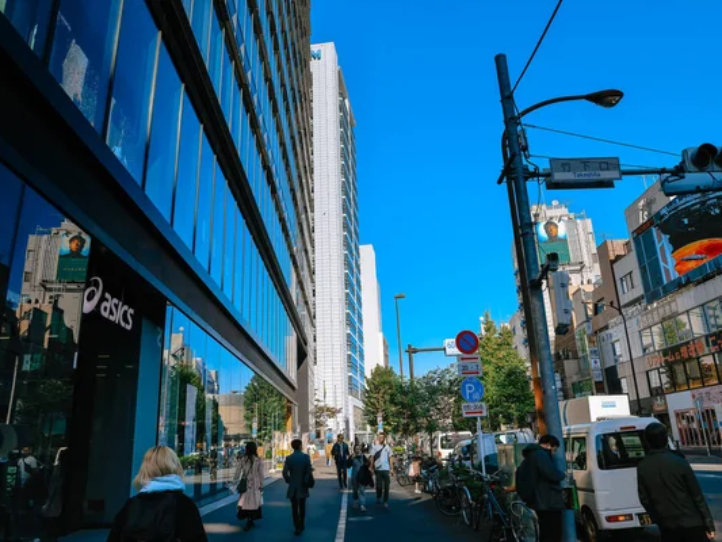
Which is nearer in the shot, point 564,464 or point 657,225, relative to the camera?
point 564,464

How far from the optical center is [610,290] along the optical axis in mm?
58050

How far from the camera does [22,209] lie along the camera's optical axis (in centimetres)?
597

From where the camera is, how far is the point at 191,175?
40.5 feet

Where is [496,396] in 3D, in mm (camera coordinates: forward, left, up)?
(44805, -11347, -10496)

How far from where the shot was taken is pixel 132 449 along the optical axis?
9.76m

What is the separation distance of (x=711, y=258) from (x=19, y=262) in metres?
46.8

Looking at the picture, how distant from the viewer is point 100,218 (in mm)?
7355

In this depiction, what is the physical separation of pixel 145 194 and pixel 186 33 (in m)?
3.93

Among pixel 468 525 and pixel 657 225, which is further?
pixel 657 225

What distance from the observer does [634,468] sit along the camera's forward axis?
8.42m

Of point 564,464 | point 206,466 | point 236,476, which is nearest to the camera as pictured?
point 564,464

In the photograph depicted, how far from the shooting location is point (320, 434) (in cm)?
7904

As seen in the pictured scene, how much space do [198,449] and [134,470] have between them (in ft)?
13.6

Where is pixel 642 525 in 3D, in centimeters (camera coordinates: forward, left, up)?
(836, -441, -398)

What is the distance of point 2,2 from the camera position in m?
5.23

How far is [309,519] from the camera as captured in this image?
40.3 feet

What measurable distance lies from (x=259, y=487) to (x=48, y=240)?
682cm

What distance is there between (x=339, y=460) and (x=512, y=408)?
94.0 ft

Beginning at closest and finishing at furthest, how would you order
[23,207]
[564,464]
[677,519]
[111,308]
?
[677,519] < [23,207] < [564,464] < [111,308]

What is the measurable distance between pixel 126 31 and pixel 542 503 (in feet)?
29.4

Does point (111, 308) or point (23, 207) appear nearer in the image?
point (23, 207)

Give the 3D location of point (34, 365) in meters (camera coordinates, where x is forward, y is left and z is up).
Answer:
(6.60, 4.01, -1.16)
